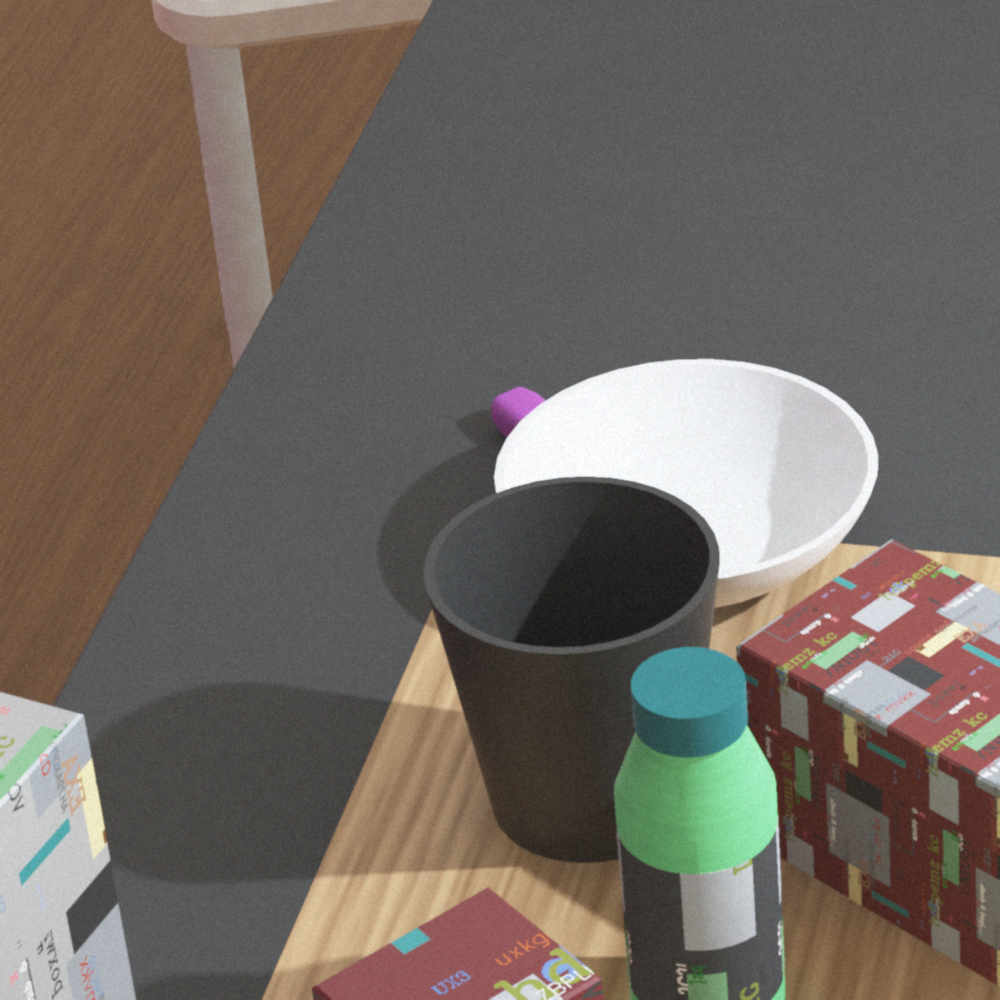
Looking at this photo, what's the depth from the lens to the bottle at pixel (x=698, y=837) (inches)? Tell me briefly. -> I'd say 38.9in.
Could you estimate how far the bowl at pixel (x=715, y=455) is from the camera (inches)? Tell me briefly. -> Roughly 49.3in from the viewpoint.
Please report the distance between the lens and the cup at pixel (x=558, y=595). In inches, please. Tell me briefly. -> I'd estimate 44.4in.
